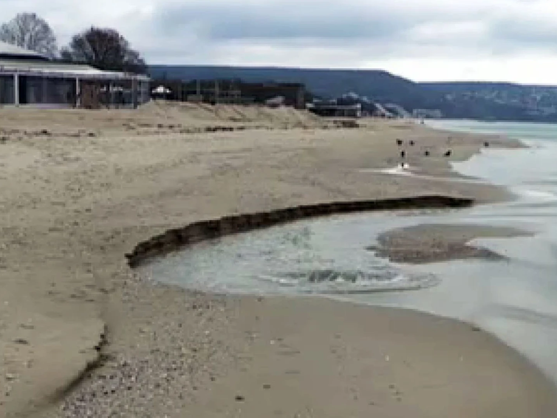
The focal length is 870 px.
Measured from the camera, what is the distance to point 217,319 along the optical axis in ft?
30.9

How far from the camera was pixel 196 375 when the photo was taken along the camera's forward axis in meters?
7.23

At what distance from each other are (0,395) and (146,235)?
7.88m

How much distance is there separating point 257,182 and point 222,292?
39.2 feet

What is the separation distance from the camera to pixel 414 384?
7461mm

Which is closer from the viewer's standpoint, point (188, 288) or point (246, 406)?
point (246, 406)

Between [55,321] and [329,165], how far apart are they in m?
23.9

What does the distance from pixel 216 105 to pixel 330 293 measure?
59319 millimetres

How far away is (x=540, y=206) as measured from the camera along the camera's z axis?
23443mm

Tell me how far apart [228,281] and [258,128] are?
4265 cm

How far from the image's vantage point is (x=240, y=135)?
43.9 metres

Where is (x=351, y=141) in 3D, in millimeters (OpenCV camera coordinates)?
(4140, -3790, 49212)

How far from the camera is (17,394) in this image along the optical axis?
20.8 ft

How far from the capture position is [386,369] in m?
7.84

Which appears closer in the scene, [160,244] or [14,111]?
[160,244]

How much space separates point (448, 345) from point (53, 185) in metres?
12.0

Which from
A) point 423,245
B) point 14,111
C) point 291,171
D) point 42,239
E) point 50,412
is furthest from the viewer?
point 14,111

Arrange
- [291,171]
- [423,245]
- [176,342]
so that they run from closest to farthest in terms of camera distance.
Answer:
1. [176,342]
2. [423,245]
3. [291,171]

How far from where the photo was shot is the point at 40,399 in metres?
6.33

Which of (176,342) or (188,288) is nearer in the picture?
(176,342)

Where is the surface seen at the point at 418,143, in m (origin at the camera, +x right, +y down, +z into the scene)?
(9.45, -4.44, 58.59)

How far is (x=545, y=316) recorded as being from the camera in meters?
10.6

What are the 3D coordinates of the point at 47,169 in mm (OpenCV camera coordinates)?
(-5591, -952, 21345)
